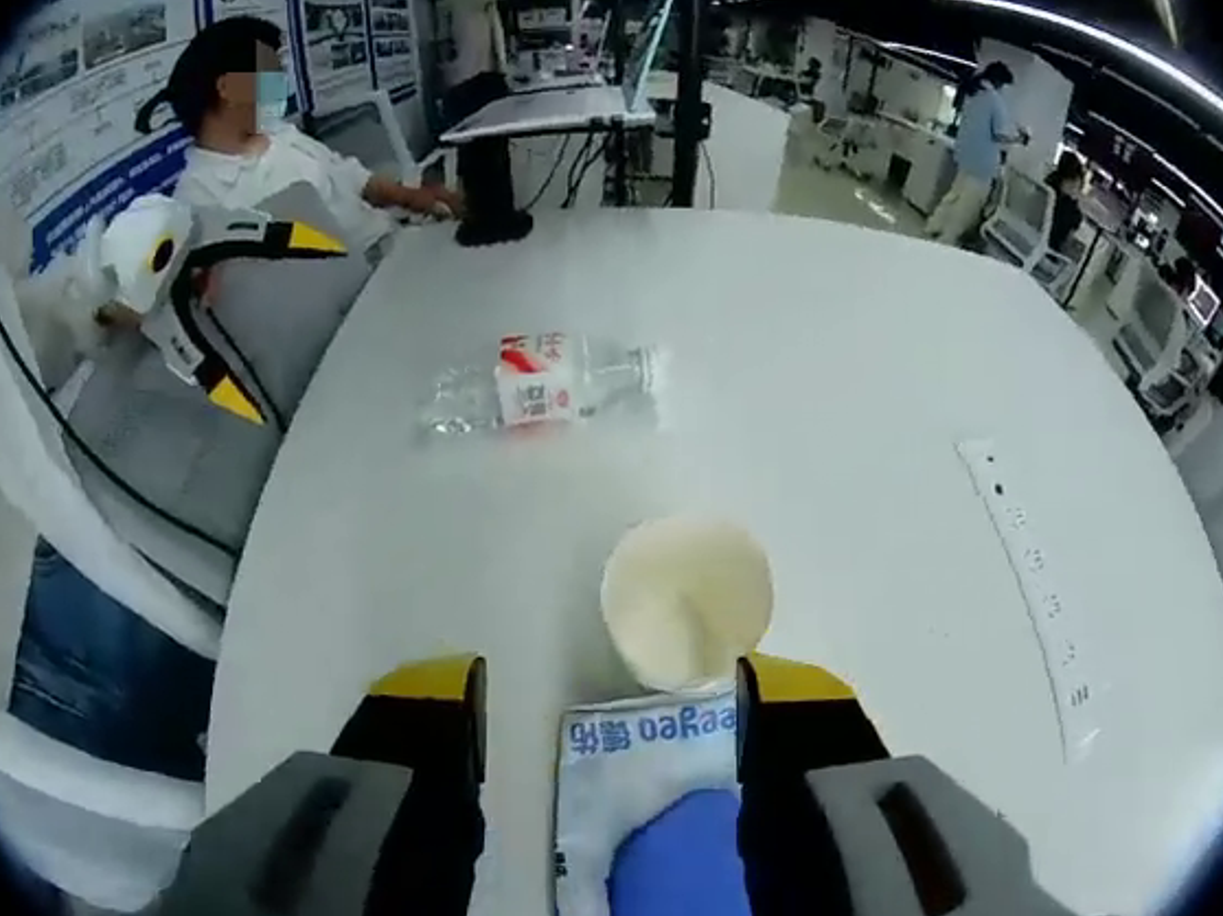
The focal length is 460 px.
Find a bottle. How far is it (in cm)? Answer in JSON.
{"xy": [555, 378], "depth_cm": 28.7}
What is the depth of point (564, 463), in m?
0.305
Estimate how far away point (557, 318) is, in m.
0.411
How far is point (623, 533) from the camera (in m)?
0.271
